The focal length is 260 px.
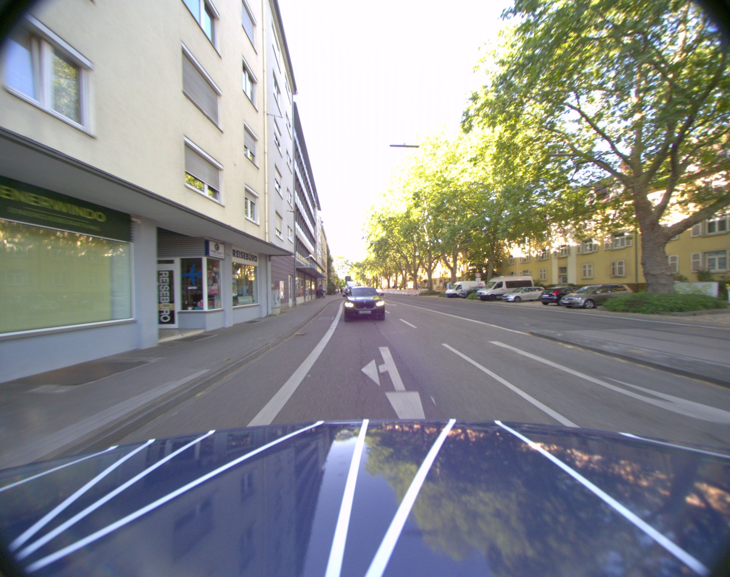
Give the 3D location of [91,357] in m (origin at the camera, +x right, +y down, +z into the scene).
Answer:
(-5.54, 1.33, 5.18)

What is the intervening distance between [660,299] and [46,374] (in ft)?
74.7

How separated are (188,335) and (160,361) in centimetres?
295

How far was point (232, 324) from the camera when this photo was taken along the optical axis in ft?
32.4

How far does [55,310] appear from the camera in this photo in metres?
5.06

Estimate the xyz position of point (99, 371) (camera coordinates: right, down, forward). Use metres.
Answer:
(-5.17, 1.55, 4.97)

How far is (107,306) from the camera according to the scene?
6.03 meters

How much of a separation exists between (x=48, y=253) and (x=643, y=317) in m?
22.0

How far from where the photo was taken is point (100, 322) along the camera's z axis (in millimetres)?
5857

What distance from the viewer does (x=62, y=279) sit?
17.0ft

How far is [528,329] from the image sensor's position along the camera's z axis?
9.18 meters

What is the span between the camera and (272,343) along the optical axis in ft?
25.4

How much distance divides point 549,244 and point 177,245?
140 feet

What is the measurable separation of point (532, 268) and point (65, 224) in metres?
46.6

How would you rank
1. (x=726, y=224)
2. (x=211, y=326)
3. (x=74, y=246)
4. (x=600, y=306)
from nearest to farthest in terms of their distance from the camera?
(x=74, y=246) → (x=211, y=326) → (x=600, y=306) → (x=726, y=224)

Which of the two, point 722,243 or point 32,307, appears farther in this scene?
point 722,243

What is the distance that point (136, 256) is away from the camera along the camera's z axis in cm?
600

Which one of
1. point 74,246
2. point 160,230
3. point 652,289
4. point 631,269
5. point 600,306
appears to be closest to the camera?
point 74,246

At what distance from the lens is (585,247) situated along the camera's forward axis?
30969 mm

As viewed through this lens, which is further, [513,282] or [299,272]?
[513,282]

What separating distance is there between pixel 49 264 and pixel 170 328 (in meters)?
4.00

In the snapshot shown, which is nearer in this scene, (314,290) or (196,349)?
(196,349)

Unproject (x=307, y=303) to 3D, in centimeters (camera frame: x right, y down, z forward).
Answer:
(-593, 123, 2594)
